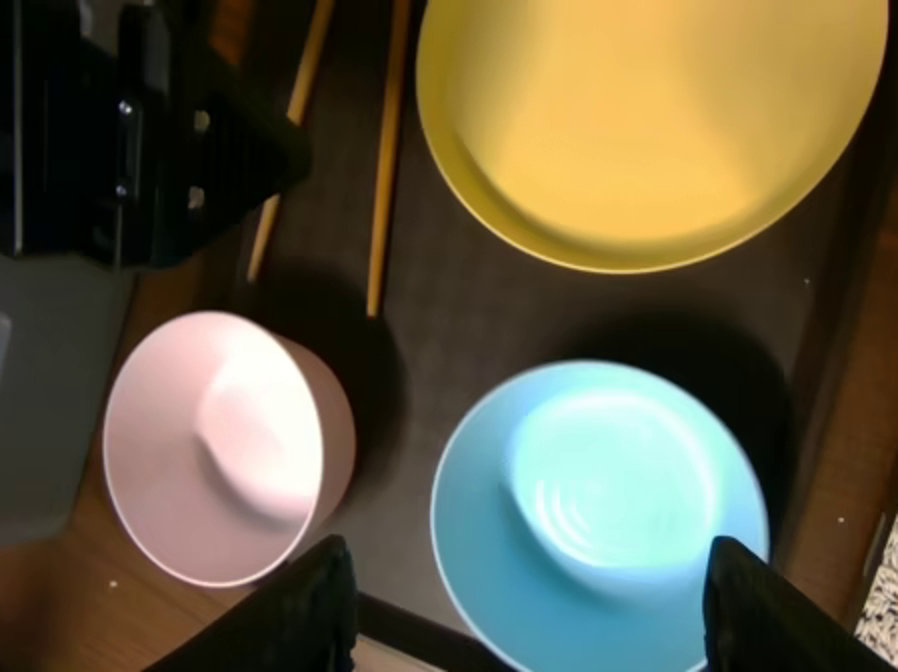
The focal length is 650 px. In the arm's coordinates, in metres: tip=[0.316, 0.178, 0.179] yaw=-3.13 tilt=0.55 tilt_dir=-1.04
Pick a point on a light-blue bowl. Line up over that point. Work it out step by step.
Light-blue bowl: pixel (597, 477)
Going straight down, the gripper lands at: (648, 462)
Gap right in the image ≈ -0.021 m
Gap up in the image ≈ -0.007 m
Image right, in the arm's axes = (cos(yaw), sin(yaw)) = (cos(-3.13), sin(-3.13)) = (-1.000, -0.012)
Image up, in the arm's axes = (-sin(yaw), cos(yaw)) = (0.012, -1.000)
Move = gap right * image right + gap up * image up = -0.021 * (-1.000, -0.012) + (-0.007) * (0.012, -1.000) = (0.021, 0.007) m
Target = tip + move = (0.316, 0.178) + (0.021, 0.007) = (0.337, 0.185) m
Length of the move = sqrt(0.021^2 + 0.007^2) = 0.022 m
Lined up to begin with (within 0.02 m)? 0.022 >= 0.02, so no
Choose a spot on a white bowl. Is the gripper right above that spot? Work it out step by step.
White bowl: pixel (229, 439)
Going straight down, the gripper lands at: (648, 462)
Gap right in the image ≈ -0.212 m
Gap up in the image ≈ 0.001 m
Image right, in the arm's axes = (cos(yaw), sin(yaw)) = (cos(-3.13), sin(-3.13)) = (-1.000, -0.012)
Image up, in the arm's axes = (-sin(yaw), cos(yaw)) = (0.012, -1.000)
Move = gap right * image right + gap up * image up = -0.212 * (-1.000, -0.012) + 0.001 * (0.012, -1.000) = (0.212, 0.002) m
Target = tip + move = (0.316, 0.178) + (0.212, 0.002) = (0.528, 0.180) m
Length of the move = sqrt(0.212^2 + 0.002^2) = 0.212 m
Lined up (within 0.02 m)? 0.212 >= 0.02, so no
